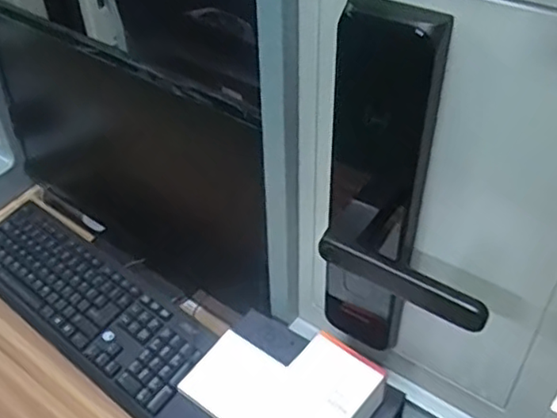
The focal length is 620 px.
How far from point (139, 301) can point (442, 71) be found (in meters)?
0.572

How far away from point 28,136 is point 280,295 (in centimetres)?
58.3

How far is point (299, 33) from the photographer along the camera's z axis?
50.4 cm

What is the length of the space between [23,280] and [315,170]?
0.549 m

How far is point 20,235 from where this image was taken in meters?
0.972

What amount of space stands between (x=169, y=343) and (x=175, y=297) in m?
0.096

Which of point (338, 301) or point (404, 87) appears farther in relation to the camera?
point (338, 301)

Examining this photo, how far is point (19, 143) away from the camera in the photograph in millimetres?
1049

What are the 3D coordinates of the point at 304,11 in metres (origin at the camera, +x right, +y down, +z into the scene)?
(0.020, -0.157, 0.491)

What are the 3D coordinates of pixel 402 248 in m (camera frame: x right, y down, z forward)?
(0.108, 0.035, 0.555)

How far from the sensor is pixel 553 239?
48.3 centimetres

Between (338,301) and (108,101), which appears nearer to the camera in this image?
(338,301)

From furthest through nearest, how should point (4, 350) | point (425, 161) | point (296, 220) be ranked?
point (4, 350) > point (296, 220) > point (425, 161)

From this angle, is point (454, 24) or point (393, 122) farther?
point (393, 122)

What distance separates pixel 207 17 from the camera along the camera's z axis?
93.5cm

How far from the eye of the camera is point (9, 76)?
38.69 inches

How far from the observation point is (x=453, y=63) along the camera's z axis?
44.5 cm

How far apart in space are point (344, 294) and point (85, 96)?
0.660 meters

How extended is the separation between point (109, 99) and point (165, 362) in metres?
0.513

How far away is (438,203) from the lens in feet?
1.796

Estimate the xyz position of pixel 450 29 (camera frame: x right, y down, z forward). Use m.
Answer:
(0.116, -0.121, 0.422)

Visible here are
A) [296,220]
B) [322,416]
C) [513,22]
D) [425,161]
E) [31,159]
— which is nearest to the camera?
[513,22]

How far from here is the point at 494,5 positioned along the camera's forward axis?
1.331ft
